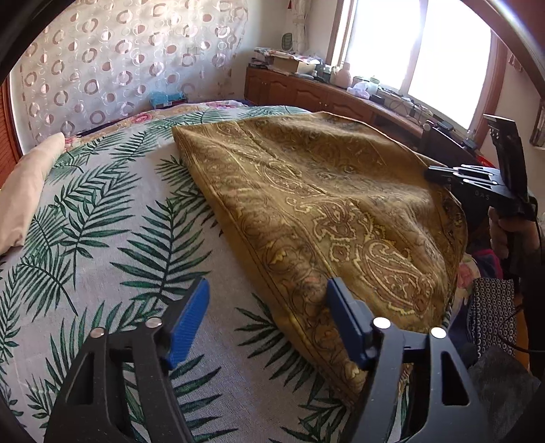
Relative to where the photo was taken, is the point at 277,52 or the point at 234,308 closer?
the point at 234,308

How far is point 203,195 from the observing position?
19.1 cm

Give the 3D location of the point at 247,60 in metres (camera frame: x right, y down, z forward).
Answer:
(-0.205, -1.767, 1.678)

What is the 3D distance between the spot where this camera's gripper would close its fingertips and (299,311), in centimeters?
3.0

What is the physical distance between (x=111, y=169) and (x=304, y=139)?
25.3cm

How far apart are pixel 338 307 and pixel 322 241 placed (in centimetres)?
5.5

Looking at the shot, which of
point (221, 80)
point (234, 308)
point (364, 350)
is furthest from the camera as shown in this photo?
point (221, 80)

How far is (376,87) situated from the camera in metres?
1.188

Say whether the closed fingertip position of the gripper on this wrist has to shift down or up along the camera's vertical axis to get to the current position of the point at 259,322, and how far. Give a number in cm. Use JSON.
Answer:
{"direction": "down", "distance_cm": 2.3}

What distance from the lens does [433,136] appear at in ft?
1.835

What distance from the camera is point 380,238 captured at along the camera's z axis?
0.486 feet

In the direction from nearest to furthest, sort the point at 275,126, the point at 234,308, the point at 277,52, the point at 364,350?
1. the point at 364,350
2. the point at 234,308
3. the point at 275,126
4. the point at 277,52

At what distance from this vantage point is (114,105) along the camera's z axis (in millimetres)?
1245

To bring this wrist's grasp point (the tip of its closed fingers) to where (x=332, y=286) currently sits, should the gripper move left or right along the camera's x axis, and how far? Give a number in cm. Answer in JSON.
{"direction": "right", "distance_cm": 3.3}

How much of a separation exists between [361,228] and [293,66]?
5.954 ft

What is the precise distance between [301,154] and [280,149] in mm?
28

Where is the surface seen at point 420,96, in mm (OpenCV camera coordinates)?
(1176, -1021, 1046)

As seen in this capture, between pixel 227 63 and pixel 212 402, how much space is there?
2.330m

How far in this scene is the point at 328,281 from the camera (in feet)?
0.347

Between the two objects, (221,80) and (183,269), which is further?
(221,80)

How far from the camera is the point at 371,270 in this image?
0.128 m

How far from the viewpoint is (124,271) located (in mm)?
124

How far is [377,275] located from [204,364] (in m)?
0.121

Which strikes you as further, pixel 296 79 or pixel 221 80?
pixel 221 80

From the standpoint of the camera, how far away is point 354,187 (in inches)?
8.05

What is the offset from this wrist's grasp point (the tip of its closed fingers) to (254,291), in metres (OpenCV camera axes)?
(-0.008, 0.006, 0.005)

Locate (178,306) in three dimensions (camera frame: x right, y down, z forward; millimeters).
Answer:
(-39, 34, 83)
